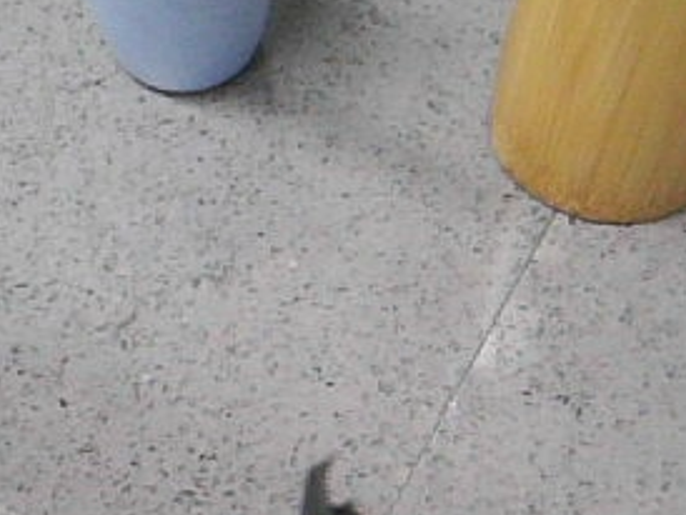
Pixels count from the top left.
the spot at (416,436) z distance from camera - 36.7 cm.
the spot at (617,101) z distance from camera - 36.4 cm.
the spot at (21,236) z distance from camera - 40.0 cm.
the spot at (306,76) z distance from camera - 44.2 cm.
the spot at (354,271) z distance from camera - 39.8 cm.
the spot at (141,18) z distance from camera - 39.2 cm.
